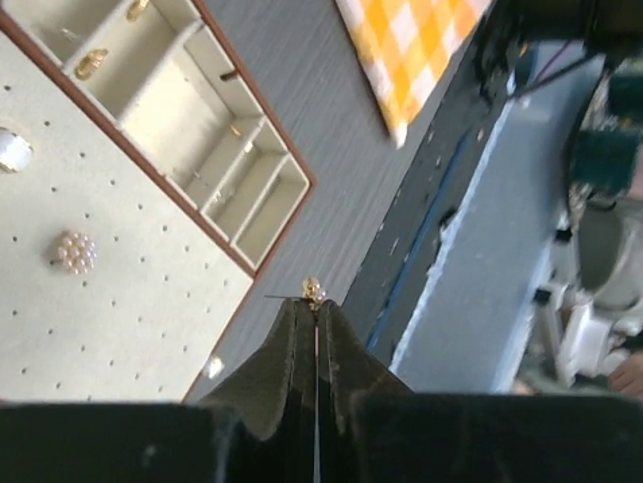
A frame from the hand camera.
What's the camera's distance to point <84, 290>? Answer in a sentence. Answer: The estimated depth of point <84, 290> from the camera is 18.2 cm.
Point <285, 14> nearer to the lens than point <117, 440>? Return a boolean. Answer: False
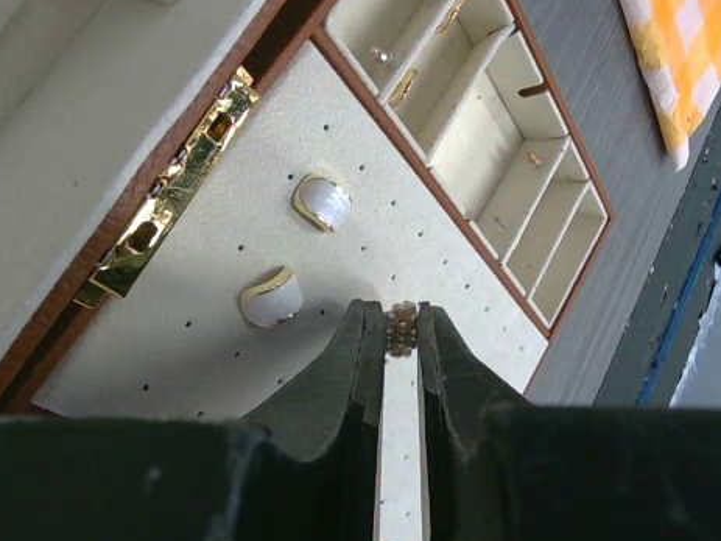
What's the camera's distance to point <600, 173>? Answer in a sentence. Answer: The estimated depth of point <600, 173> from the camera is 27.6 cm.
Point <44, 323> nearer to the lens than point <478, 311>? Return a boolean. Answer: True
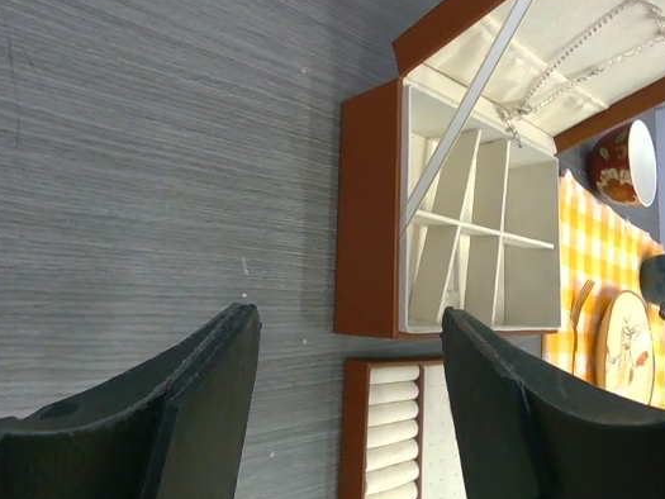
What's the camera's distance to point <169, 253>? Answer in a sentence. Answer: The estimated depth of point <169, 253> from the camera is 27.8 cm.
Point <58, 381> nearer to the lens than point <198, 47>? Return a boolean. Answer: True
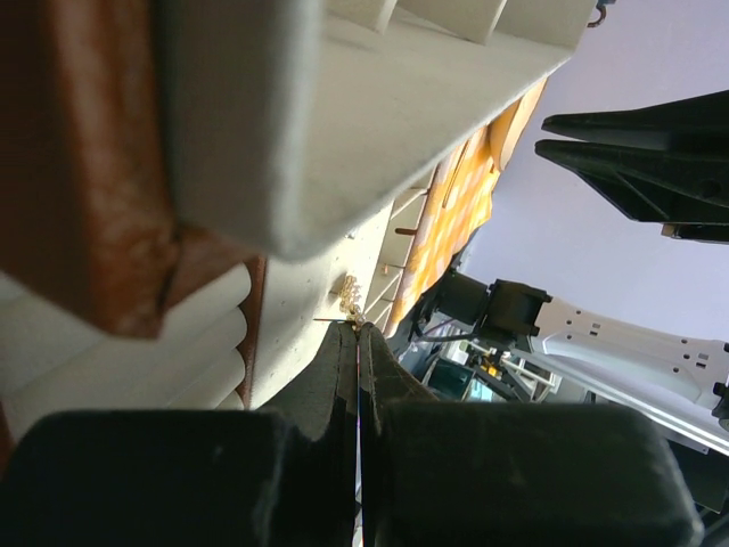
What's the camera's distance to point <412, 18>? Answer in a sentence. Answer: The estimated depth of point <412, 18> from the camera is 13.9 cm.
Point <423, 337> nearer to the lens than point <60, 521>? Return a boolean. Answer: False
